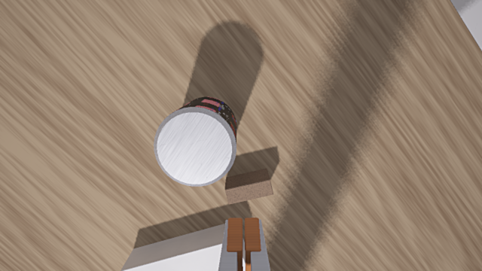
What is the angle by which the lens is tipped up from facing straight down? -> 13°
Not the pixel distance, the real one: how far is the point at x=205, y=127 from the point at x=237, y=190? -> 11.7 centimetres
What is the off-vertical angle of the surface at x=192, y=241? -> 0°
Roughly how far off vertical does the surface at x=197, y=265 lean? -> 90°
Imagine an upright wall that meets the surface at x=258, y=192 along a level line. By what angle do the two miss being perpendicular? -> 0°
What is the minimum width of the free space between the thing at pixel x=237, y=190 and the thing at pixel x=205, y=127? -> 3.6 centimetres
